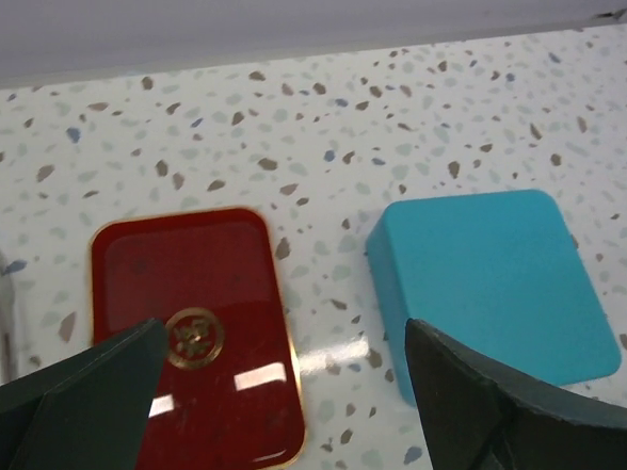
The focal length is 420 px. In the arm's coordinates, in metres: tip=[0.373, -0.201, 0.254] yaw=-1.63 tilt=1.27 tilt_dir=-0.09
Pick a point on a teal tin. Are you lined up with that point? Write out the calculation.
Teal tin: at (485, 266)
Spot straight below the gripper: (263, 399)
Error right in the image ≈ 0.187 m
Error up in the image ≈ 0.105 m
Image right, in the arm's axes = (cos(yaw), sin(yaw)) = (cos(-1.63), sin(-1.63)) = (-0.059, -0.998)
Image up, in the arm's axes = (-sin(yaw), cos(yaw)) = (0.998, -0.059)
Move = error right * image right + error up * image up = 0.187 * (-0.059, -0.998) + 0.105 * (0.998, -0.059) = (0.094, -0.193) m
Target = tip + move = (0.373, -0.201) + (0.094, -0.193) = (0.467, -0.394) m
Length of the move = sqrt(0.094^2 + (-0.193)^2) = 0.215 m
Lined up (within 0.02 m)? 0.215 >= 0.02, so no
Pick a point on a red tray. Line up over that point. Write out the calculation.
Red tray: at (191, 271)
Spot straight below the gripper: (263, 399)
Error right in the image ≈ -0.074 m
Error up in the image ≈ 0.117 m
Image right, in the arm's axes = (cos(yaw), sin(yaw)) = (cos(-1.63), sin(-1.63)) = (-0.059, -0.998)
Image up, in the arm's axes = (-sin(yaw), cos(yaw)) = (0.998, -0.059)
Move = error right * image right + error up * image up = -0.074 * (-0.059, -0.998) + 0.117 * (0.998, -0.059) = (0.121, 0.067) m
Target = tip + move = (0.373, -0.201) + (0.121, 0.067) = (0.494, -0.134) m
Length of the move = sqrt(0.121^2 + 0.067^2) = 0.138 m
Lined up to begin with (within 0.02 m)? 0.138 >= 0.02, so no
